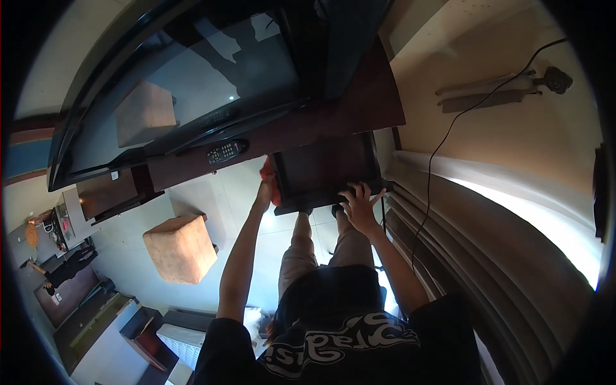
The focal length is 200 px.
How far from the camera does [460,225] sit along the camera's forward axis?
417 mm

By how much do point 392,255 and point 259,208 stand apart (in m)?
0.383

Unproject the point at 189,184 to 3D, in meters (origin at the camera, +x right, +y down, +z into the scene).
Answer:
(-0.942, -0.070, 1.370)

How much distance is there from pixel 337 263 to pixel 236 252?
401 millimetres

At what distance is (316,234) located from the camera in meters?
1.408

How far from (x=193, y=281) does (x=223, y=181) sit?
29.39 inches

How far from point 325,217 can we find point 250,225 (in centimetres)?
89.3

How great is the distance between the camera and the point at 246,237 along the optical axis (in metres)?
0.482

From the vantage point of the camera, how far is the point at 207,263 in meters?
1.260

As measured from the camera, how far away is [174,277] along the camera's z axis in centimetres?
109.7

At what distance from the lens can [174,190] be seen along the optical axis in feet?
4.690

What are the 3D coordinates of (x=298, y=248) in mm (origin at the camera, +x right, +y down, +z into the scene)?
(-37, 222, 770)

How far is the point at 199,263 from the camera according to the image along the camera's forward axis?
116.1cm

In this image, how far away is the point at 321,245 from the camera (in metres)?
1.408

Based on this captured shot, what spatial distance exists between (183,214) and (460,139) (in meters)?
1.975

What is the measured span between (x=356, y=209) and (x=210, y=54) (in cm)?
63.0

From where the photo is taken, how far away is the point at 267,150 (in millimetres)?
579

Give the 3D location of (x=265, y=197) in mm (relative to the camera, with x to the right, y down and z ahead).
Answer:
(-120, 12, 557)
